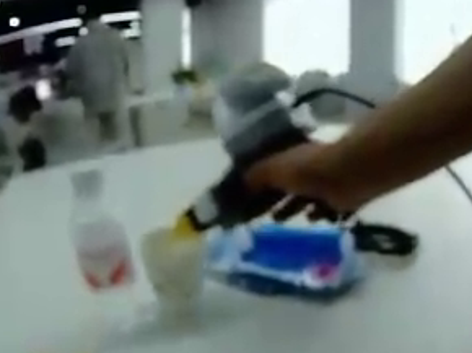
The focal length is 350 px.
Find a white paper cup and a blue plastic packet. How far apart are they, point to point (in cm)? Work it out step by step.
White paper cup: at (171, 257), depth ≈ 32.7 cm
Blue plastic packet: at (313, 262), depth ≈ 41.9 cm
Gap in the image plane ≈ 14.9 cm
Depth gap = 41.9 − 32.7 = 9.2 cm
Straight-line distance = √(gap in the image plane² + depth gap²) = √(14.9² + 9.2²) = 17.5 cm
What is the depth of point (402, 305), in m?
0.375
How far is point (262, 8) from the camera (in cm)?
427.1
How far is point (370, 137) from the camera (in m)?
0.229
